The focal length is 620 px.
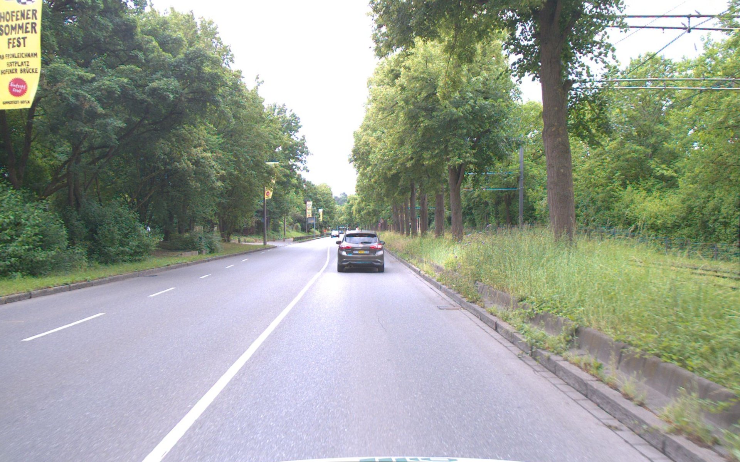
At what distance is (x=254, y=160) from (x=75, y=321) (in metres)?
34.4

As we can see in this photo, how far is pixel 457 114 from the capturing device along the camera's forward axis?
26.3 metres

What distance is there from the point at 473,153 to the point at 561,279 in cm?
1775

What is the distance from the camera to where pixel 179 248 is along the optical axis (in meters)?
37.9

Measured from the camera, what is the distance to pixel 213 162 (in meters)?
34.3

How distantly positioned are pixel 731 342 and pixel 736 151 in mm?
29508

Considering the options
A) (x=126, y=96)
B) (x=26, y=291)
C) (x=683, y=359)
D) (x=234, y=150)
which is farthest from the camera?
(x=234, y=150)

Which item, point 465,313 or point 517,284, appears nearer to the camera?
point 517,284

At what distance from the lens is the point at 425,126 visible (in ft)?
89.4

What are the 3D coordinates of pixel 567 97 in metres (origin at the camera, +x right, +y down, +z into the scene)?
(4.94, -3.19, 16.03)

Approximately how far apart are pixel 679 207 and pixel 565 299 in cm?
2958

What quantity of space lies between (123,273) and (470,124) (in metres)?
15.4

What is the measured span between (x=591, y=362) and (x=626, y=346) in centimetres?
40

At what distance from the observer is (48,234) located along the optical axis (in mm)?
19450

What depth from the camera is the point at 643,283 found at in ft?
25.5

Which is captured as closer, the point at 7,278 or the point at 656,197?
the point at 7,278

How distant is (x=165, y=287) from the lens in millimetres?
17886

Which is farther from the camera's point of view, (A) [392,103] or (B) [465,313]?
(A) [392,103]

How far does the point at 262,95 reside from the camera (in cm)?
5214

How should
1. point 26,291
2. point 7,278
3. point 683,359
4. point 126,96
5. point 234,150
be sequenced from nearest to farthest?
point 683,359
point 26,291
point 7,278
point 126,96
point 234,150

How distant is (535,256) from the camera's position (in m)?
11.2

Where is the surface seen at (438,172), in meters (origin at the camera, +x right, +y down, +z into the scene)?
(3.40, -2.82, 33.82)

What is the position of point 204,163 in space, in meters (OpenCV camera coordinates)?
(-9.02, -3.19, 32.68)
